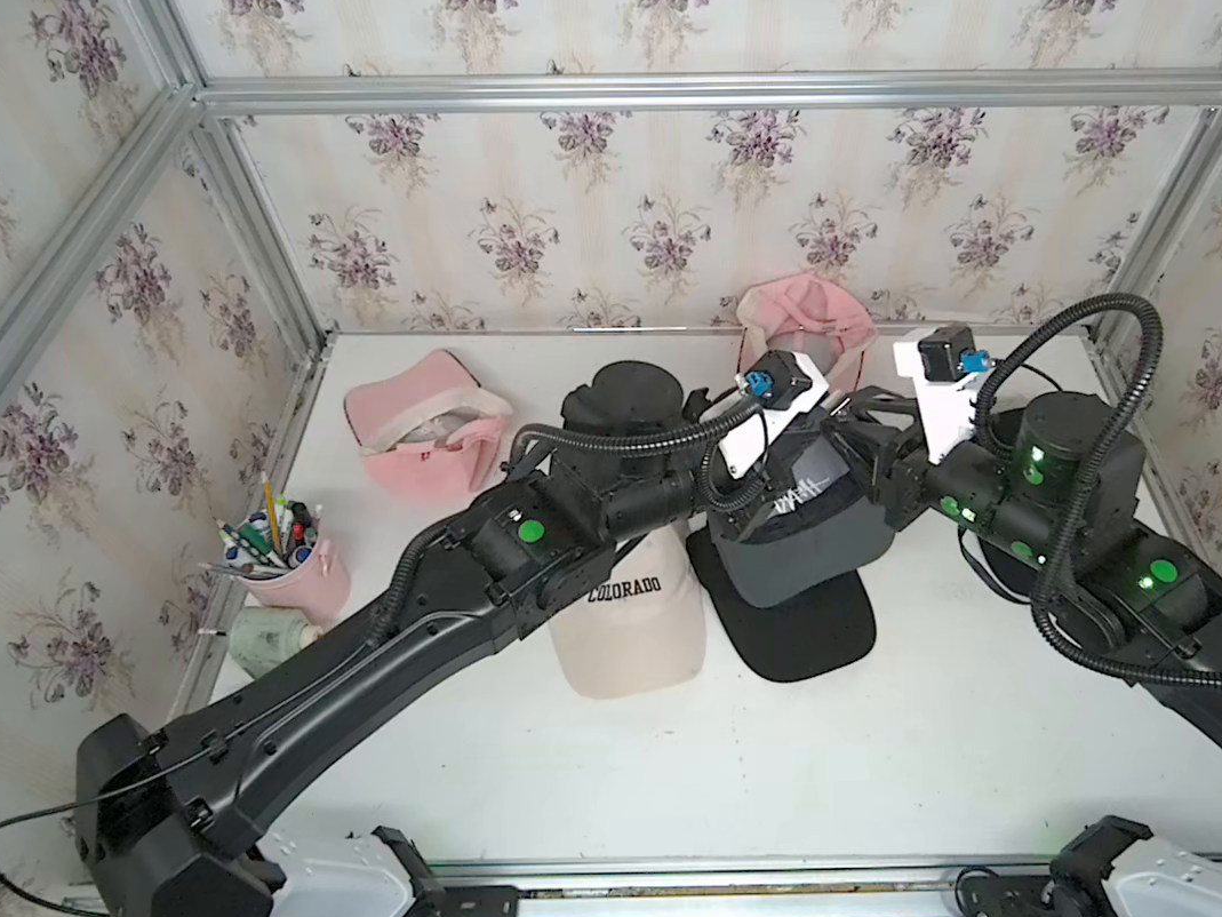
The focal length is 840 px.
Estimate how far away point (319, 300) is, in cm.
122.6
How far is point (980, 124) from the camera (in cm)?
104.9
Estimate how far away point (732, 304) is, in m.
1.242
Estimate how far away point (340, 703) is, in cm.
43.1
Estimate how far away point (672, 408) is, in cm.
50.0
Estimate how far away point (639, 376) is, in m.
0.520
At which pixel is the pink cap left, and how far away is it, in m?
(432, 429), 1.105 m
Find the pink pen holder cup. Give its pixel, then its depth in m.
(278, 551), 0.906 m
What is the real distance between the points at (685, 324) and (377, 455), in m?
0.485
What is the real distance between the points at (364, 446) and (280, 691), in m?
0.658
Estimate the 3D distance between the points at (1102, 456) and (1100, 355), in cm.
90.8
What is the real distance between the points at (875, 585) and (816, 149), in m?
0.556
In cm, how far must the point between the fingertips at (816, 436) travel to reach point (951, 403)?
11.8
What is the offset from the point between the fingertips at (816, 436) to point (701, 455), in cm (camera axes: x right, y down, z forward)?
-9.3, 1.1, -8.3
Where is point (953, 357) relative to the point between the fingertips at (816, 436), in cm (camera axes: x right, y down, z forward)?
7.6, -5.5, -10.2
